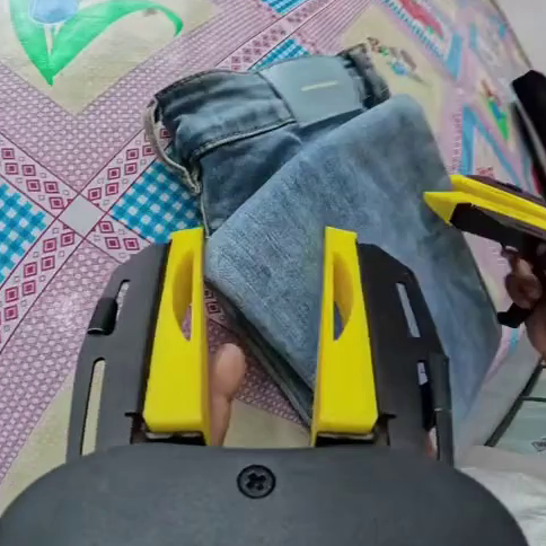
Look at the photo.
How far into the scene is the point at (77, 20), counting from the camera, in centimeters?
15.7

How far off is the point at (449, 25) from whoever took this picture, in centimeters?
51.7

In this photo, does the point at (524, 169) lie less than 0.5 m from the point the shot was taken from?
no

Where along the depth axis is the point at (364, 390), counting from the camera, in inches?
2.8

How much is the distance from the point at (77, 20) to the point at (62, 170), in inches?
4.9

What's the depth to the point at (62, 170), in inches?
6.2

